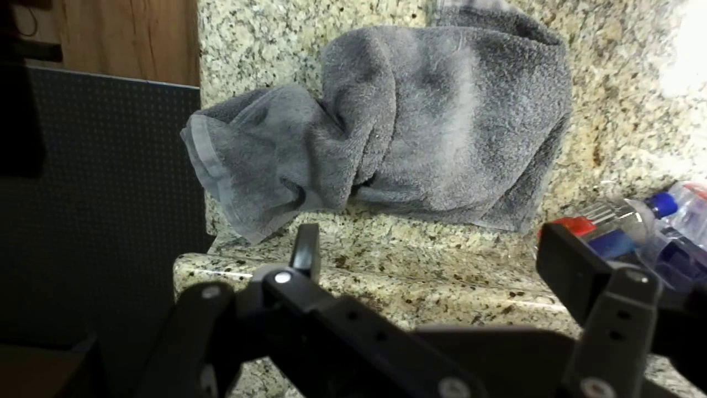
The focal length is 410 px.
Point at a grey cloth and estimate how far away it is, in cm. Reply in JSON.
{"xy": [431, 121], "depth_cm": 39.8}
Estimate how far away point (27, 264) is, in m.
1.65
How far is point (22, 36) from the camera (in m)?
1.29
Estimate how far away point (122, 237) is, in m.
1.59
